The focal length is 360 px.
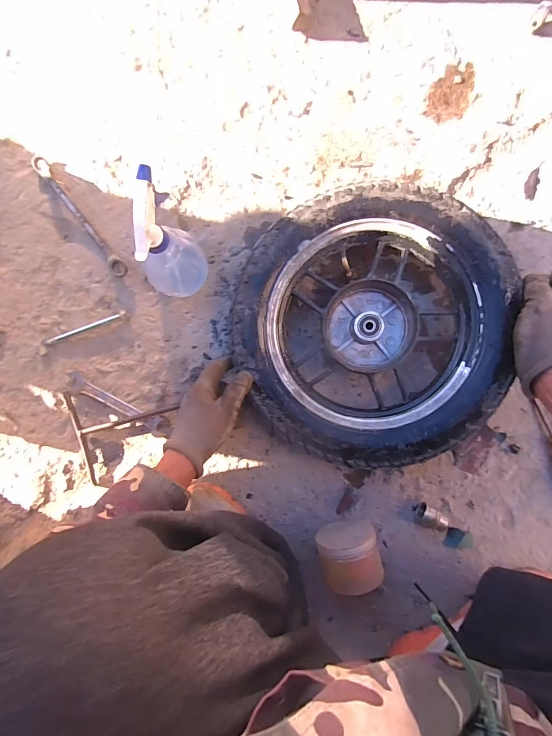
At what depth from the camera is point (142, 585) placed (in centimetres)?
15.7

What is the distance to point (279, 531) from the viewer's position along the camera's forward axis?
0.551m

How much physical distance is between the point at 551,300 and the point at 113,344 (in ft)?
1.913

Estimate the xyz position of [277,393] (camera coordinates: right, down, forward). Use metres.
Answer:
(0.001, 0.034, 0.481)

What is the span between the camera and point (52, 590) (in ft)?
0.486

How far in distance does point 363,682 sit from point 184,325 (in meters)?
0.471

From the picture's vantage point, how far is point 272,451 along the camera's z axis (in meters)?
0.548

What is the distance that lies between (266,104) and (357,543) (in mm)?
634

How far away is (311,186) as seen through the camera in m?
0.539

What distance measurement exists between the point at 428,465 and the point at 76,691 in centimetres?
51.8

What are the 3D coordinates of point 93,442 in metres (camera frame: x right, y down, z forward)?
(-0.289, 0.118, 0.556)

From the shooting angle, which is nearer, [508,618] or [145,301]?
[508,618]

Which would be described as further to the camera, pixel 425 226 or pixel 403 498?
pixel 403 498

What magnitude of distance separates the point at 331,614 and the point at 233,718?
1.437 ft

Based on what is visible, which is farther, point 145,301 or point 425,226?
point 145,301

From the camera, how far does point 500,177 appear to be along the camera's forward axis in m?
0.530

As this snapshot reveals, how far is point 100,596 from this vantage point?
0.480 ft

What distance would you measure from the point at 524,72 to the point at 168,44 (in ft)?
1.688

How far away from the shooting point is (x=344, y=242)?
0.484m

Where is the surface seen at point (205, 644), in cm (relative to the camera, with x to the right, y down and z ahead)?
(-3.4, 13.3, 16.9)

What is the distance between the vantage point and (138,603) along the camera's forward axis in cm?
15.0
